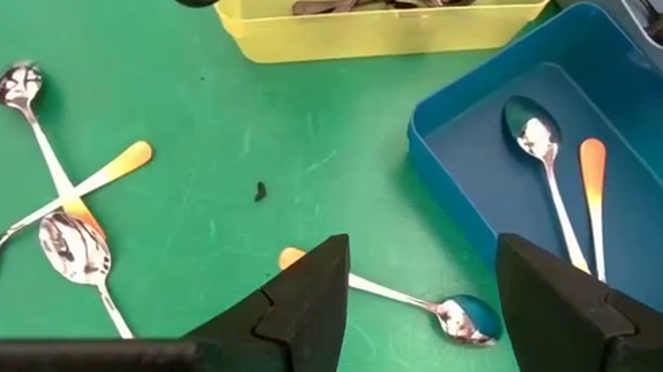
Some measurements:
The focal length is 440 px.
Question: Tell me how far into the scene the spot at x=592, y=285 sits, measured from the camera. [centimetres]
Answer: 7.3 cm

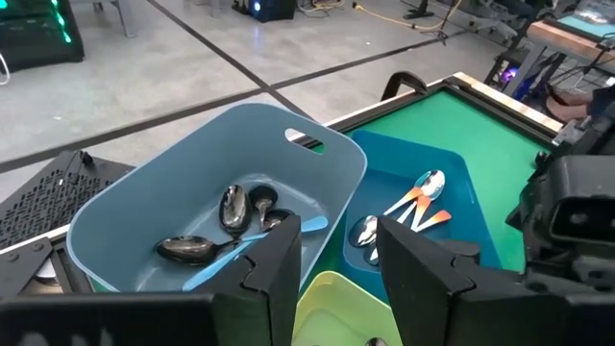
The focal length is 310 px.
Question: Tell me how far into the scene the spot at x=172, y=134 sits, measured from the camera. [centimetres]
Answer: 167.1 cm

